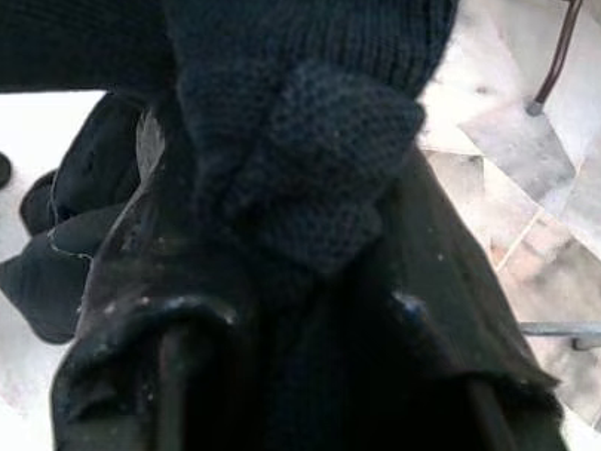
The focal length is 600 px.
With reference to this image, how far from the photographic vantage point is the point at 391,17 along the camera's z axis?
0.188ft

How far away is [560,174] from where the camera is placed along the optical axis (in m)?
1.19

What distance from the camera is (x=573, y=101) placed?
4.086ft

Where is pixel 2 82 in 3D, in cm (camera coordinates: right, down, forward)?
(-4.1, -1.9, 7.8)

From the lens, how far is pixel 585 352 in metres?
1.13

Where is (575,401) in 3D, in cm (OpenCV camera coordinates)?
(47.6, 30.4, 109.7)

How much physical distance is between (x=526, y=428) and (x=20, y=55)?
3.13 inches

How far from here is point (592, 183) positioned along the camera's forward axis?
3.982 feet

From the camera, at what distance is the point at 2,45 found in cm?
7.3

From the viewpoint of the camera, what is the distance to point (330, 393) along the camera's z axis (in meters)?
0.07

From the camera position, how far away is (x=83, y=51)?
0.247 feet

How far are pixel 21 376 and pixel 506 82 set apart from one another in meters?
0.99

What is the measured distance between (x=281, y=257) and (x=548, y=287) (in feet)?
3.78

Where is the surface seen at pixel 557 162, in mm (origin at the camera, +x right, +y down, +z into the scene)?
(493, -124, 1190)

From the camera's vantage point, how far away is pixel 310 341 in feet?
0.21

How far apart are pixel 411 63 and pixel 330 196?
15 millimetres

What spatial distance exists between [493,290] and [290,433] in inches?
1.15
